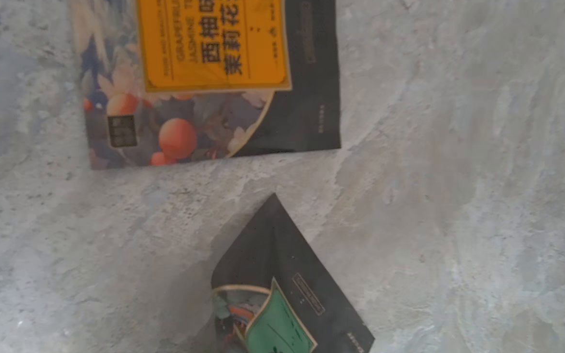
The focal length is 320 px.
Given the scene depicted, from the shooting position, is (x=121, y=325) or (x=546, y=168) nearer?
(x=121, y=325)

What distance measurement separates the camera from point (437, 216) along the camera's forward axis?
15.5 centimetres

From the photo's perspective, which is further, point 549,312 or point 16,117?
point 549,312

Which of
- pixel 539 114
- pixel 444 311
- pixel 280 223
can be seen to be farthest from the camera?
pixel 539 114

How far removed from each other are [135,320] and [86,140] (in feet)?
0.192

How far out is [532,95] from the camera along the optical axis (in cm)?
17.7

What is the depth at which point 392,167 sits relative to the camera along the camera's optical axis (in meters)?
0.145

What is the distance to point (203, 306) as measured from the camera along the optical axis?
0.113 metres

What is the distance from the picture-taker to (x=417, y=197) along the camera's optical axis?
15.1 cm

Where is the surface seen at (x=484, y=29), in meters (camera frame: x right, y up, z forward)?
(0.088, 0.060, 0.163)

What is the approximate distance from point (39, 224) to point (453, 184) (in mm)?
167

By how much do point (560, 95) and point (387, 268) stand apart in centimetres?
12.5

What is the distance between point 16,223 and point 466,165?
180mm

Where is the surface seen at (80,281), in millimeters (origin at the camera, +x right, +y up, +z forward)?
(-66, -32, 96)

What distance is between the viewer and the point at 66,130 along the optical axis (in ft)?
0.310

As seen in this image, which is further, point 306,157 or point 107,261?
point 306,157

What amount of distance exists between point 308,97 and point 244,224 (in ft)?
0.167

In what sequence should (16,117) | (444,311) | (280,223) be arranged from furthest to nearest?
(444,311)
(280,223)
(16,117)

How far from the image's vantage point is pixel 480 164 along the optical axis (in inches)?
6.50

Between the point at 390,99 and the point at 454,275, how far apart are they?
0.083 metres

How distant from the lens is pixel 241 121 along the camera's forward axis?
0.383 feet

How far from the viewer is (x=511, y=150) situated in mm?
173

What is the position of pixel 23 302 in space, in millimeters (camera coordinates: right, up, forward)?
(-81, -37, 90)
